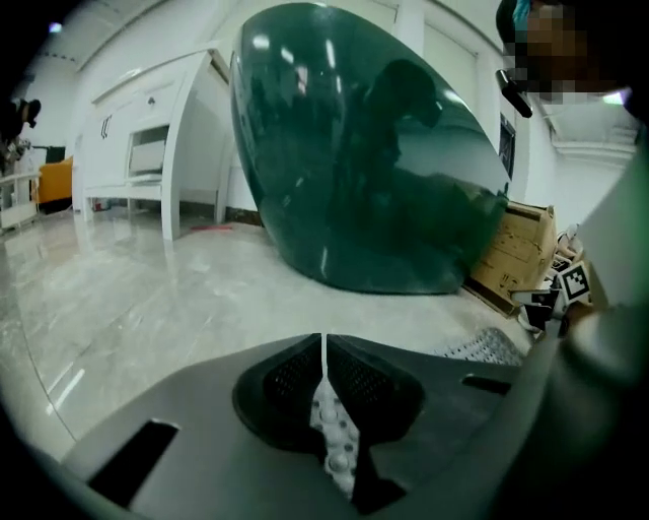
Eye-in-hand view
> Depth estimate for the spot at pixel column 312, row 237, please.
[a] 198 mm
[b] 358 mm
[b] 358 mm
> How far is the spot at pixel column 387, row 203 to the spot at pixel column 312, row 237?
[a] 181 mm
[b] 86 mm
[a] 181 mm
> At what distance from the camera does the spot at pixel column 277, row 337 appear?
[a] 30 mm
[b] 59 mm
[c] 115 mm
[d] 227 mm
[d] 227 mm
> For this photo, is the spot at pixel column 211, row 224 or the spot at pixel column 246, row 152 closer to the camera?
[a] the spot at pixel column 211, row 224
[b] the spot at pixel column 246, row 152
[b] the spot at pixel column 246, row 152
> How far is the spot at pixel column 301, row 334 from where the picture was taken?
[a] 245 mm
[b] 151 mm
[a] 245 mm
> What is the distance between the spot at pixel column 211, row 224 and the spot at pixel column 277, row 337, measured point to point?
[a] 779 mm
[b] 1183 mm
[a] 779 mm
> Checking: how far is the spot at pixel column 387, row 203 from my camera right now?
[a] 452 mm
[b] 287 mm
[b] 287 mm
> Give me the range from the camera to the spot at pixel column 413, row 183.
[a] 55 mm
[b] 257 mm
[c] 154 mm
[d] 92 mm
[b] 257 mm
